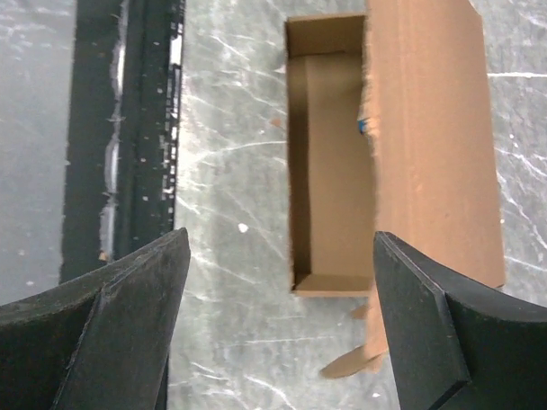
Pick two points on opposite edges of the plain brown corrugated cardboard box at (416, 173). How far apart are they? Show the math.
Physical size ≈ 19.6 cm
Edge pixels: (289, 183), (495, 167)
Apparent size = √((495 - 289)² + (183 - 167)²) = 207 px
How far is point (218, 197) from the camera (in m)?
0.414
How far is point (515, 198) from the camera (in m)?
0.415
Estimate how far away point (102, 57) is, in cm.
42.5
